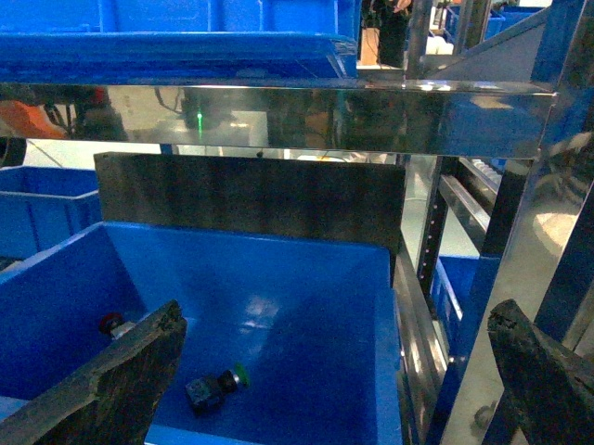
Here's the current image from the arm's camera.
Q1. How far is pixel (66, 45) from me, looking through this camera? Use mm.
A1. That's 226mm.

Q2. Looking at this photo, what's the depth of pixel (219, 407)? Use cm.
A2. It's roughly 48.1cm from the lens.

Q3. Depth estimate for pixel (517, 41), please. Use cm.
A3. Pixel (517, 41) sits about 33.5cm away.

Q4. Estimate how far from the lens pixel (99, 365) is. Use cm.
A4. Roughly 7.2cm from the viewpoint.

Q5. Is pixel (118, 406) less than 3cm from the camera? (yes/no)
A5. no

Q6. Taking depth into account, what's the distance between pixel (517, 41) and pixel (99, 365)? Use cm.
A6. The distance is about 40.2cm.

